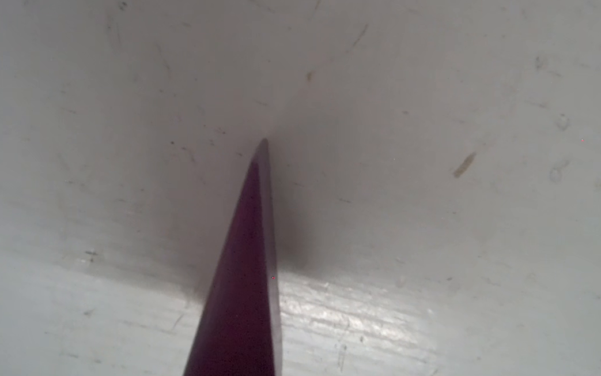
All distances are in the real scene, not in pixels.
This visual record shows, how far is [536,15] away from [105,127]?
0.117 meters

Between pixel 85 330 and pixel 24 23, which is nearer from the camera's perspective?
pixel 24 23

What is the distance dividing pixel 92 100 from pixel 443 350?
0.422 feet

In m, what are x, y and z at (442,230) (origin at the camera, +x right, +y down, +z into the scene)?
(0.042, 0.012, 0.119)

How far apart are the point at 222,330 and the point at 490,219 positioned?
8.4 centimetres

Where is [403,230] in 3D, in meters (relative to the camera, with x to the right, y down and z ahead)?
(0.030, 0.012, 0.118)

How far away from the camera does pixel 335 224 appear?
116 millimetres

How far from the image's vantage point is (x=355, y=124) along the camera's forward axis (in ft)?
0.354

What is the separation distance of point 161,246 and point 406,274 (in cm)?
7.5

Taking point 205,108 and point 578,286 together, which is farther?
point 578,286

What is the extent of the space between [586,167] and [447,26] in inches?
2.27

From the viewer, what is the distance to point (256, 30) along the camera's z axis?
9.9 cm

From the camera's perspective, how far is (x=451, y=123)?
0.362 ft

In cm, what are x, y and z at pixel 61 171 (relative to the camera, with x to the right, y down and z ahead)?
(-6.6, -0.4, 10.3)

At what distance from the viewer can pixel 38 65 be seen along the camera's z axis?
9.5 cm

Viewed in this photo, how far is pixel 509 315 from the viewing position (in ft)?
0.426

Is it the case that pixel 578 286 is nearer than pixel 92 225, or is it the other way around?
pixel 92 225

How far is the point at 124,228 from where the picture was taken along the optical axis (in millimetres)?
110

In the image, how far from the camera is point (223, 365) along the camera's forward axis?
0.089m

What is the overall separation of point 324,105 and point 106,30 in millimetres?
59

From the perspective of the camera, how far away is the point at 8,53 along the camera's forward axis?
94mm
